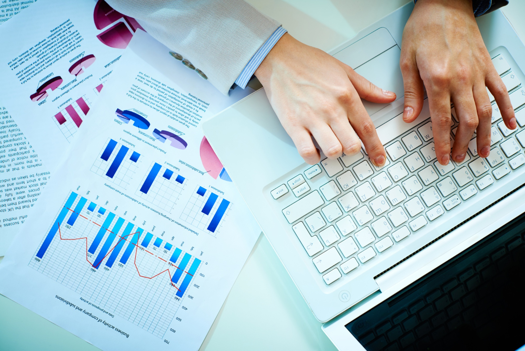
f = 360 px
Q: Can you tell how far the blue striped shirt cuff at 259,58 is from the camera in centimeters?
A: 34.4 cm
